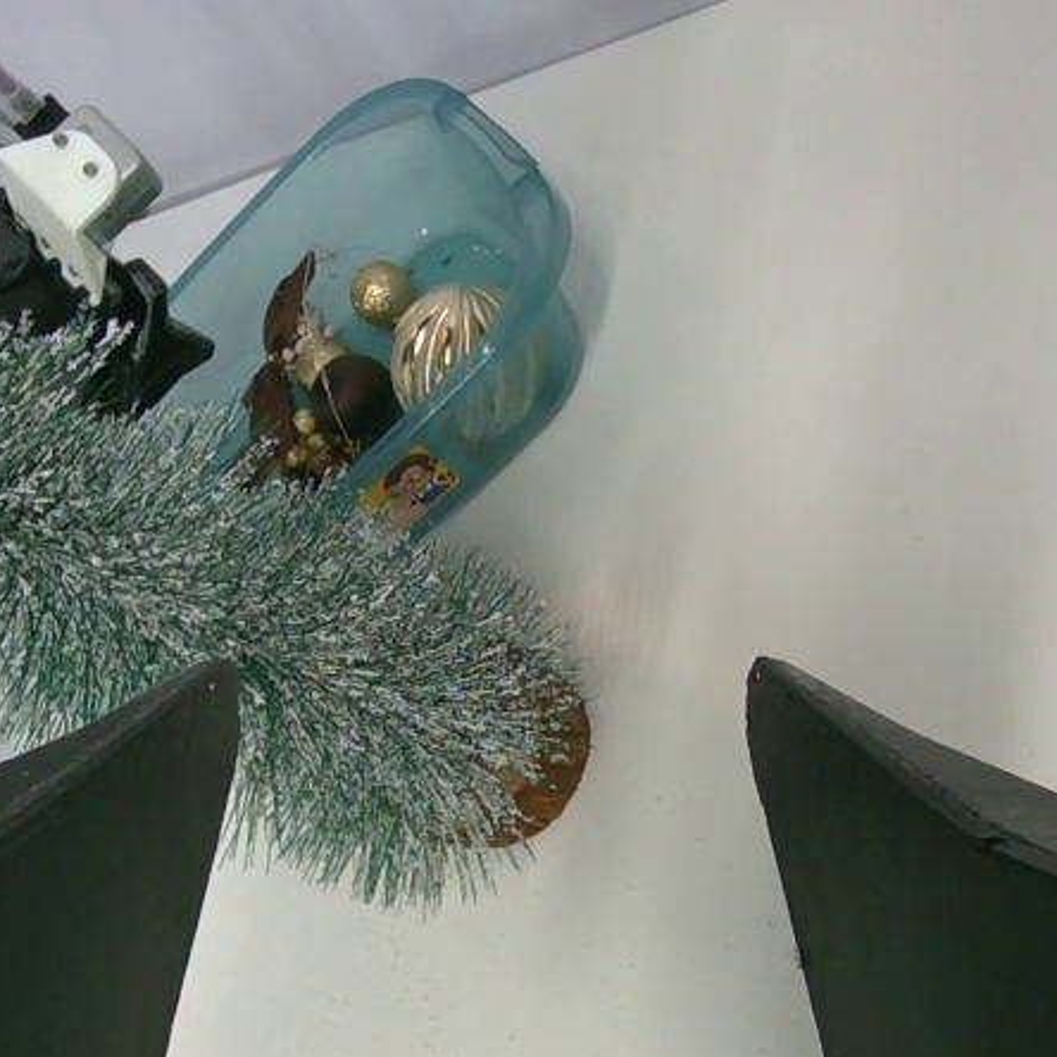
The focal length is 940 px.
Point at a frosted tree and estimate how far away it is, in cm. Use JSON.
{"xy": [53, 548], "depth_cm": 24.5}
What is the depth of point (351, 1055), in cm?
40.0
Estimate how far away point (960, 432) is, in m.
0.347
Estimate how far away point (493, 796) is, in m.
0.334
